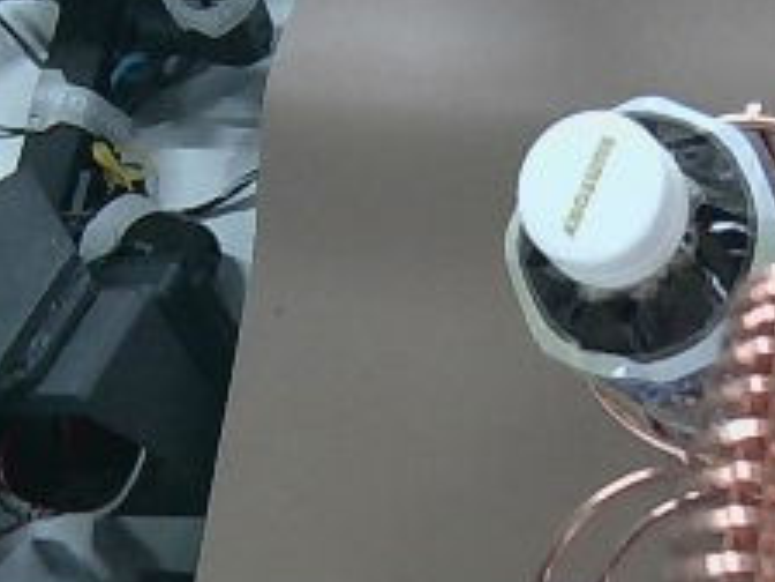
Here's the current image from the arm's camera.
**How wide does the white cap at (607, 199) measure?
A. 5.0 cm
B. 3.3 cm**
B

